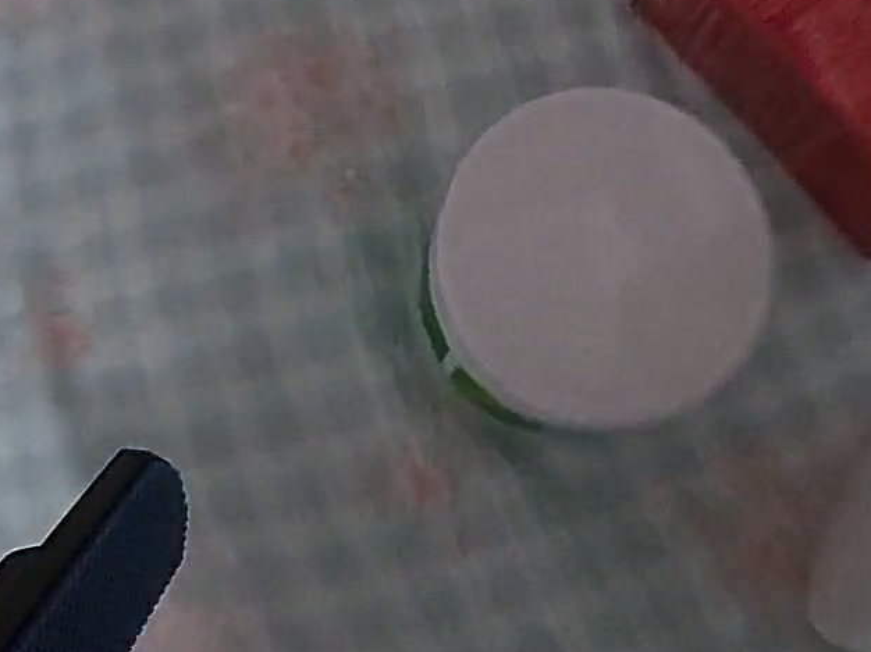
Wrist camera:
<question>Dragging the white-lidded jar to the right in the image: toward the centre or away from the centre?</question>
<answer>Away from the centre</answer>
<question>I want a half-size crop that excludes the white-lidded jar. Which half do I discard, right or left?</question>
<answer>Right</answer>
